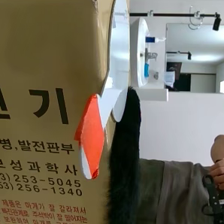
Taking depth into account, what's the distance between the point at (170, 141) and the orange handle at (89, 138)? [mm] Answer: The distance is about 2411 mm.
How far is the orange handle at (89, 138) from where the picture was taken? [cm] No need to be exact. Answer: The orange handle at (89, 138) sits about 11 cm away.
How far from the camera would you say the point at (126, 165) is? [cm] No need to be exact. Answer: The point at (126, 165) sits about 16 cm away.
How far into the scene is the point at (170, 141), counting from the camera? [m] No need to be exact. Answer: Depth: 2.45 m.
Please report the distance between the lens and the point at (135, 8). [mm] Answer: 2419 mm or so.
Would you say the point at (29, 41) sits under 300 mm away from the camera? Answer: yes
